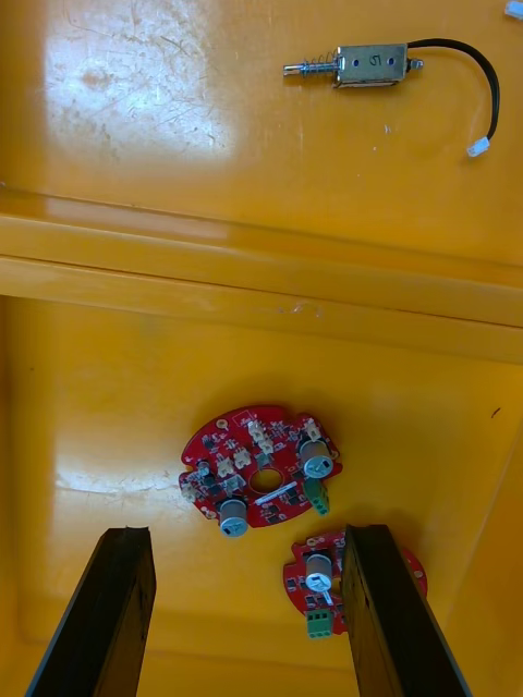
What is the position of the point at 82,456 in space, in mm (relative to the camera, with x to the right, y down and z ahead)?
(-102, 72, 258)

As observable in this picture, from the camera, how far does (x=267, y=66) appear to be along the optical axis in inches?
7.73

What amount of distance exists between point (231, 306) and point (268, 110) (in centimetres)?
10.4

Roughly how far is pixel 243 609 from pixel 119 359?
200mm

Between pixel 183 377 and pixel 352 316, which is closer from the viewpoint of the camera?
pixel 352 316

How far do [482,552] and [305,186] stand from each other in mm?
254

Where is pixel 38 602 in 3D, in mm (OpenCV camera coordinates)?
(-148, 185, 295)

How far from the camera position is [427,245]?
0.22m

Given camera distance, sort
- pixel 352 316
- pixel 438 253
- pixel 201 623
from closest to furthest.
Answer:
pixel 352 316 < pixel 438 253 < pixel 201 623

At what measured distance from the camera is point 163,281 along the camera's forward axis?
0.528 ft

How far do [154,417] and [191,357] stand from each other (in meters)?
0.04

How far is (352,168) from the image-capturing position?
0.21 meters

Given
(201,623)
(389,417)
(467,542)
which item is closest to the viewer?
(389,417)

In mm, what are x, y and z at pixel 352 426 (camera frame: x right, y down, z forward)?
(59, 52, 251)

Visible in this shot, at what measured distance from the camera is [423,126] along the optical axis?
0.668 ft

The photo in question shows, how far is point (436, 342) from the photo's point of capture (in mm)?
169

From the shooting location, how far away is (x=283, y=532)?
276mm

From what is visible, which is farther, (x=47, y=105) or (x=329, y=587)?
(x=329, y=587)

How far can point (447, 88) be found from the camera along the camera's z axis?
19.9 centimetres

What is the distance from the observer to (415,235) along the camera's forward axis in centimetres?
21.9

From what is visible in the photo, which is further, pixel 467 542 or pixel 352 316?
pixel 467 542

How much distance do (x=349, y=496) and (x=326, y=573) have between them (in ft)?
0.16

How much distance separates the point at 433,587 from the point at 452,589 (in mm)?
14
